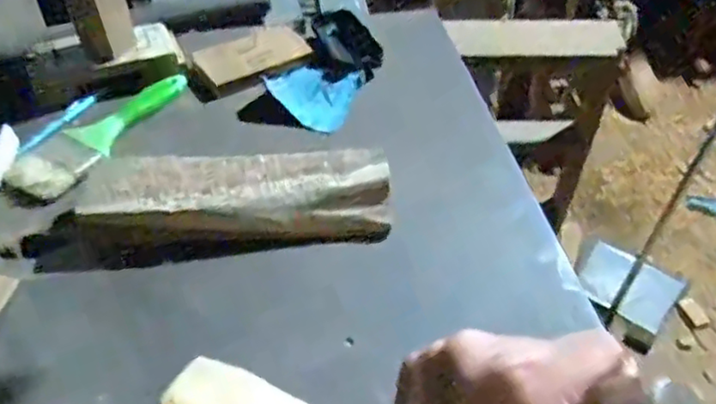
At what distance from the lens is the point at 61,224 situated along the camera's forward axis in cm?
50.7

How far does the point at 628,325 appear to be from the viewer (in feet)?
4.440

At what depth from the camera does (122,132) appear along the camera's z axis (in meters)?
0.618

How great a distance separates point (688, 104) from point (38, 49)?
1.715m

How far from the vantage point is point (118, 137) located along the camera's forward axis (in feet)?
1.999

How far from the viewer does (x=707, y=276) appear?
148.1cm

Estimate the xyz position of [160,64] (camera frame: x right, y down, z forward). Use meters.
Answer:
(-0.204, -0.141, 0.669)

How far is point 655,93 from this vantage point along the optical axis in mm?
1741

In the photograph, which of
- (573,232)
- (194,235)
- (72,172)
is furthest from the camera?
(573,232)

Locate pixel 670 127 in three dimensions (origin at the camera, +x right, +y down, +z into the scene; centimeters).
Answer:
(84.5, -20.1, 175.5)

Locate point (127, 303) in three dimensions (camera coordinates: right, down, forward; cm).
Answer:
(-17.1, 7.5, 48.0)

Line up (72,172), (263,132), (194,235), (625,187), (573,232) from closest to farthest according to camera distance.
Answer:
(194,235)
(72,172)
(263,132)
(573,232)
(625,187)

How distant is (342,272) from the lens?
20.03 inches

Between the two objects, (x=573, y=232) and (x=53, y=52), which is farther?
(x=573, y=232)

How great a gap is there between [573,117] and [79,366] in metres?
1.258

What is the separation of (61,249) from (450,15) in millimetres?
1080

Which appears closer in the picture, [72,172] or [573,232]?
[72,172]

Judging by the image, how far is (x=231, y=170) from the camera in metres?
0.529

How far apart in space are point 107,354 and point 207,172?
160 millimetres

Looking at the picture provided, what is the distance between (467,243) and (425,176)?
6.9 cm

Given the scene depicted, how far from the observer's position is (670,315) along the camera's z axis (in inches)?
55.03

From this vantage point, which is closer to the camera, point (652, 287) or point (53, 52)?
point (53, 52)

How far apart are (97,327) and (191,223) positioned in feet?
0.331
